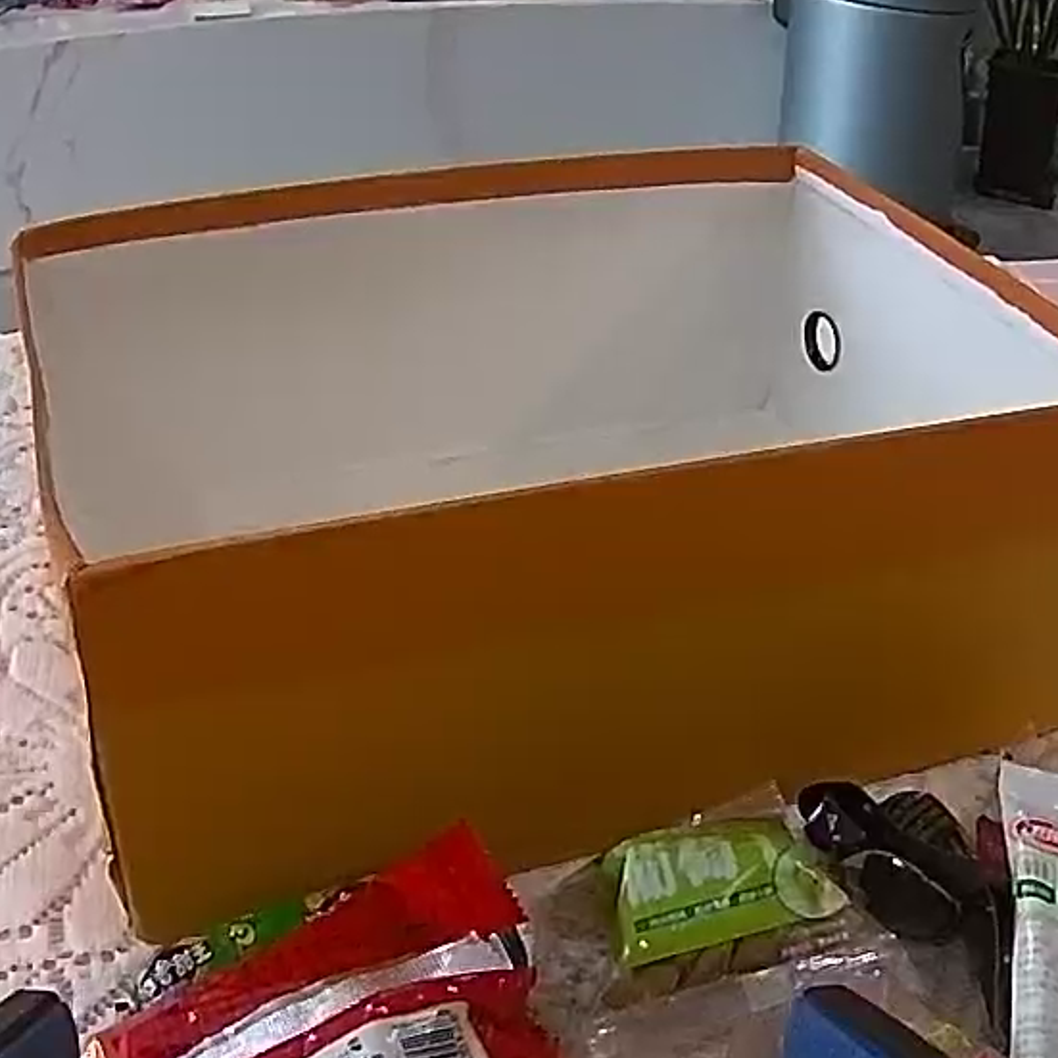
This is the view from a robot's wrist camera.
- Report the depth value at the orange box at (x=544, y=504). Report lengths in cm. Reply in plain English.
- The camera sees the orange box at (x=544, y=504) at a depth of 30 cm.
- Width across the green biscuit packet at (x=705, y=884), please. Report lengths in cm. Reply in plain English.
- Width-wise, the green biscuit packet at (x=705, y=884) comes in at 3 cm.
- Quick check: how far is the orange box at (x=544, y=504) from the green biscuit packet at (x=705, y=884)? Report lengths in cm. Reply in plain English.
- Measured point to point, the orange box at (x=544, y=504) and the green biscuit packet at (x=705, y=884) are 9 cm apart.
